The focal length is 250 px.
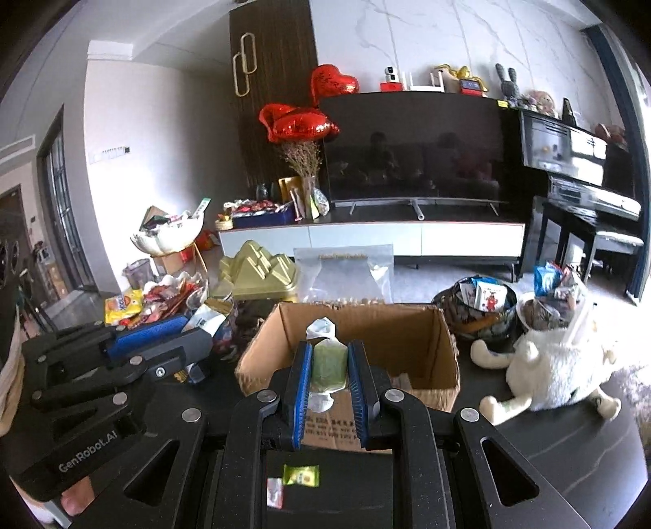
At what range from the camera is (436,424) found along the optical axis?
0.066 meters

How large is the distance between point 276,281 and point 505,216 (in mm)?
1465

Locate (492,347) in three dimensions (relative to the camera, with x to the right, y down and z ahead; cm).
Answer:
(30.9, 12.8, 39.1)

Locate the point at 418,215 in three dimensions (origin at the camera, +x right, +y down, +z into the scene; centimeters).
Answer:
(50.6, -37.0, 133.2)

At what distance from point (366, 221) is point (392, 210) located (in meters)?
0.240

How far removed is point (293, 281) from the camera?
52.2 centimetres

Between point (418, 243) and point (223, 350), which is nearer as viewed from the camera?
point (223, 350)

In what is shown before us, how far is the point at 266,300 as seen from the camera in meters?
0.506

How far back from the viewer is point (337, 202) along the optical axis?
1605 millimetres

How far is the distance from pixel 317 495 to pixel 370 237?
1.270 meters

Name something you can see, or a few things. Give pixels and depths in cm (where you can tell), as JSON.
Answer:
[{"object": "green wrapped candy", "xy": [329, 366], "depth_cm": 11.4}, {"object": "plush toy", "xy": [556, 369]}]

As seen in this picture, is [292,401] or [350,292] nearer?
[292,401]

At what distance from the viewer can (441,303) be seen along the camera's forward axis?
0.530 metres

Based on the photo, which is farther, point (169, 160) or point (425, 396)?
point (169, 160)

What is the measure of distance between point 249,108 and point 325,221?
1060 millimetres

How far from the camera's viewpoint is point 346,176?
1.507 metres

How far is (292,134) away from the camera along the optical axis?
119.4cm

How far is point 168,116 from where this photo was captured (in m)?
1.860
